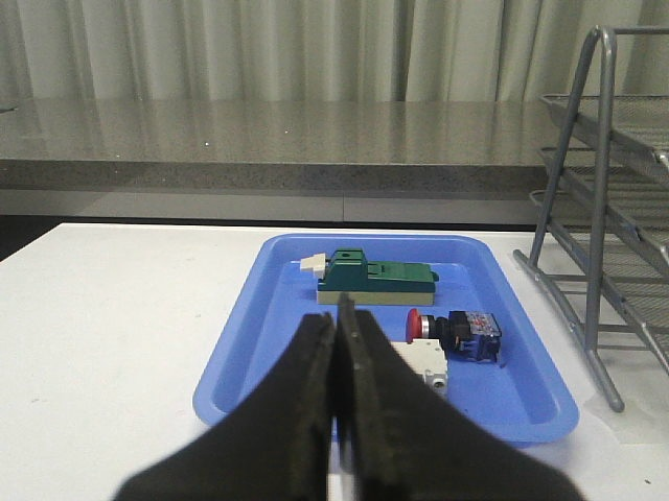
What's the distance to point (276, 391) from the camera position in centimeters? 8.1
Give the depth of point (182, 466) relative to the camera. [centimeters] 6.0
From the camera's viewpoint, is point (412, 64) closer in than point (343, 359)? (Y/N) N.
